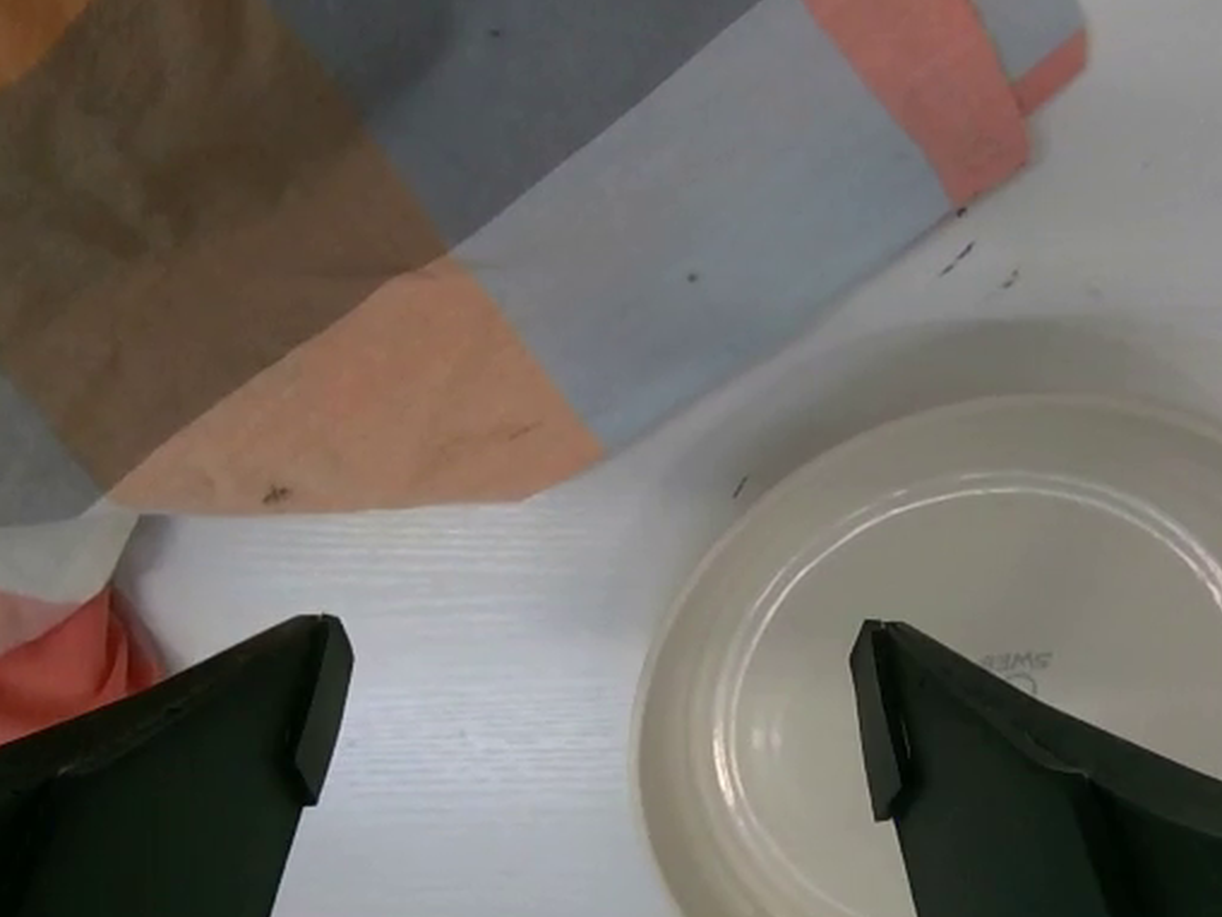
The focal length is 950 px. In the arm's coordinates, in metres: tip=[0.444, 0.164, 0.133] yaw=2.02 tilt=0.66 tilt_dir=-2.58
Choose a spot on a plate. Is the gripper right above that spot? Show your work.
Plate: pixel (1122, 558)
Spot straight below the gripper: (652, 507)
Offset right in the picture: about 0.127 m
Offset up in the picture: about -0.013 m
Picture right, in the arm's axes = (cos(yaw), sin(yaw)) = (cos(2.02), sin(2.02)) = (-0.434, 0.901)
Picture up, in the arm's axes = (-sin(yaw), cos(yaw)) = (-0.901, -0.434)
Move = offset right * picture right + offset up * picture up = 0.127 * (-0.434, 0.901) + (-0.013) * (-0.901, -0.434) = (-0.043, 0.120) m
Goal = tip + move = (0.444, 0.164) + (-0.043, 0.120) = (0.401, 0.284) m
Length of the move = sqrt((-0.043)^2 + 0.120^2) = 0.127 m
Lined up (within 0.02 m)? 0.127 >= 0.02, so no
